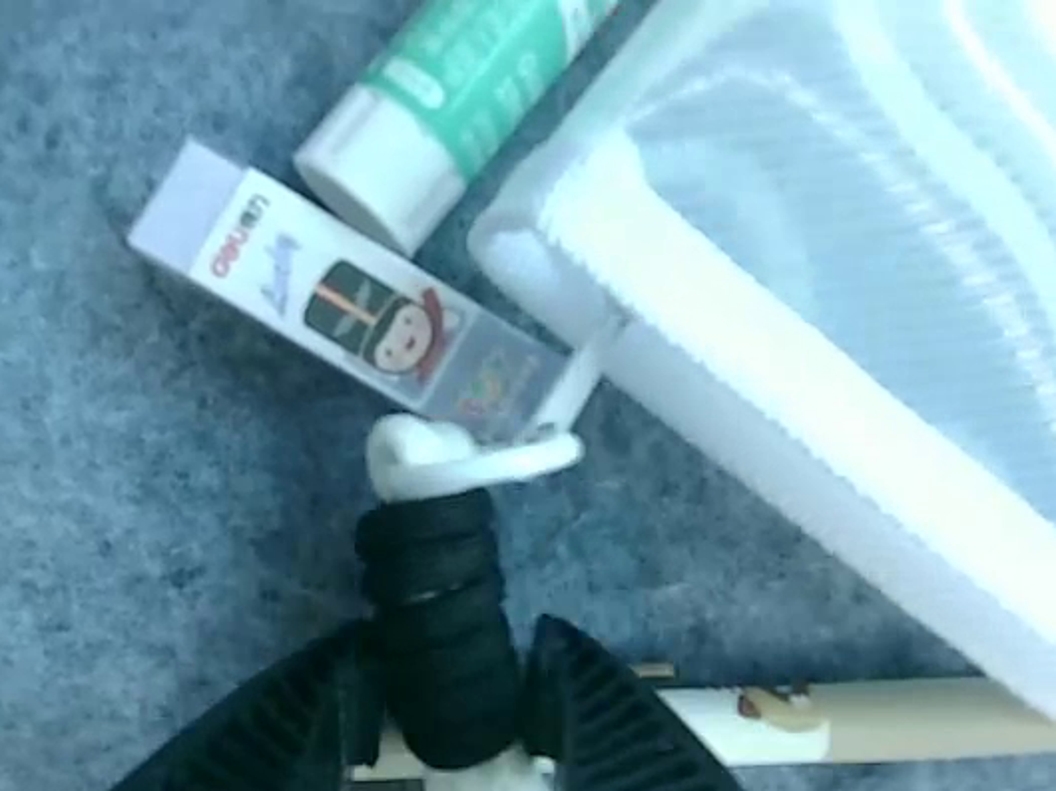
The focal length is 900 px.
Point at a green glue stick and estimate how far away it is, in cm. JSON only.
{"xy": [457, 80], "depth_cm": 11.9}
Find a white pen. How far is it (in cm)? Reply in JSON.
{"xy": [429, 568], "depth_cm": 10.8}
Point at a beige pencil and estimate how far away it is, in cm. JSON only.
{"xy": [817, 718], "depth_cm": 12.7}
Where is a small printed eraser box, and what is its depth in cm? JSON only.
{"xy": [349, 299], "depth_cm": 11.6}
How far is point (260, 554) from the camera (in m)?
0.128
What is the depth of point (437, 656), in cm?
10.9
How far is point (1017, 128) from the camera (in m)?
0.130
